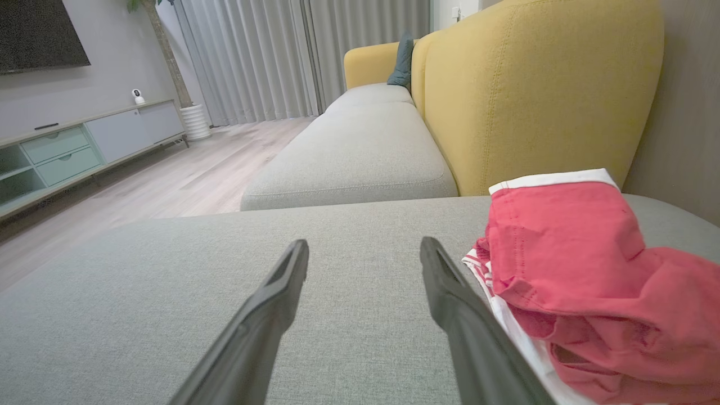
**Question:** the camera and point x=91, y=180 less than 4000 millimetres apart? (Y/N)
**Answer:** Y

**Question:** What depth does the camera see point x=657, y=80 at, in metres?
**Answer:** Roughly 0.440 metres

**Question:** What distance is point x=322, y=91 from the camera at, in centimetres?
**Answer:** Roughly 361.2 centimetres

